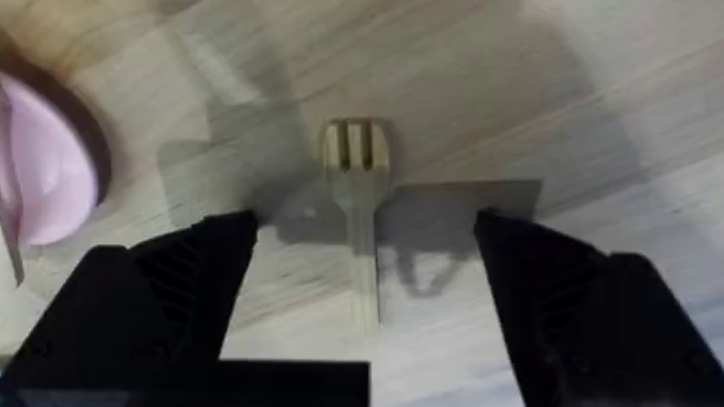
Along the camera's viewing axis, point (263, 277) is 9 in out.
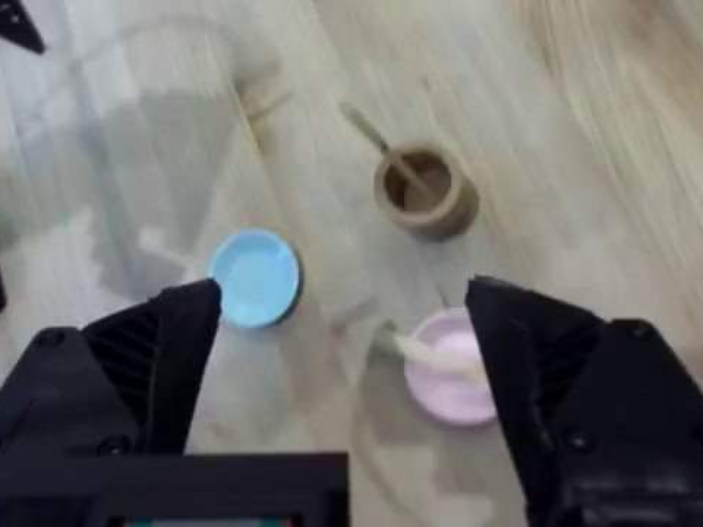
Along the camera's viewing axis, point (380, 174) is 14 in out.
